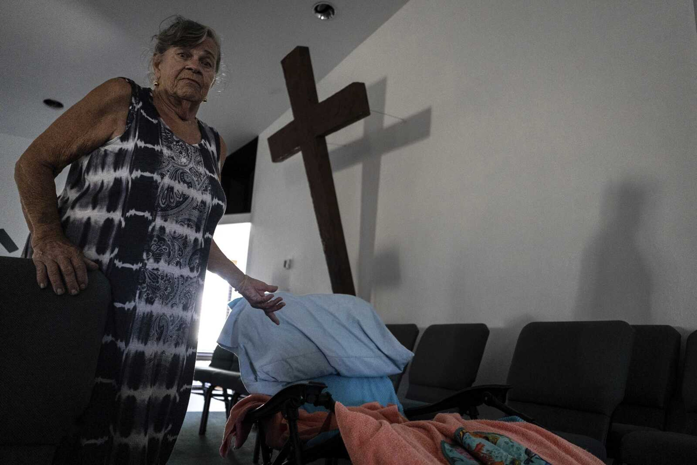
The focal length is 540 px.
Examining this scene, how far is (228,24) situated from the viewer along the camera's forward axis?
14.7 ft

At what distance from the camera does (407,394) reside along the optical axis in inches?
112

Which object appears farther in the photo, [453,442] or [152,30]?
[152,30]

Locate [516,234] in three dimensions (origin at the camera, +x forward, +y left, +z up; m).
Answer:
(2.85, -0.88, -0.01)

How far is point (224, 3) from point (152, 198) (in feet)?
11.8

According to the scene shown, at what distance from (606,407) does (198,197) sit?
139 cm

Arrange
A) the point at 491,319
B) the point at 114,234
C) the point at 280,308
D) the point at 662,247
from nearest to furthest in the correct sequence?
the point at 114,234
the point at 280,308
the point at 662,247
the point at 491,319

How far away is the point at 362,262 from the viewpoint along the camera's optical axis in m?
4.25

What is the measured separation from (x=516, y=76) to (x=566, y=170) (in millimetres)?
714

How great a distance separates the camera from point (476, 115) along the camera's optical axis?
3.26m

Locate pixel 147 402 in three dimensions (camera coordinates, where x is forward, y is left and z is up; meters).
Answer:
(1.06, 0.39, -0.33)

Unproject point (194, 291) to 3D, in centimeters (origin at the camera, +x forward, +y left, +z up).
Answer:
(119, 34, -13)

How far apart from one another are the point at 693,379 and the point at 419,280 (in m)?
1.96

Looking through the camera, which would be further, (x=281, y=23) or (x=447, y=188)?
(x=281, y=23)

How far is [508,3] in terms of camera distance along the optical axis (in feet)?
10.5

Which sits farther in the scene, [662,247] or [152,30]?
[152,30]

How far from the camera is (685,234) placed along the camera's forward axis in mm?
2055

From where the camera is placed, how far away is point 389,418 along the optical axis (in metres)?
1.52

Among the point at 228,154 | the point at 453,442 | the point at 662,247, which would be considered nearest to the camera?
the point at 453,442

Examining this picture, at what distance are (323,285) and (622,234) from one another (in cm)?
290

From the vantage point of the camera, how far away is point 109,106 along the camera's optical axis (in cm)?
115

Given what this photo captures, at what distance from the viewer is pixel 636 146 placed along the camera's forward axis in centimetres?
231

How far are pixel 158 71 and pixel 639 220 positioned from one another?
1939 mm
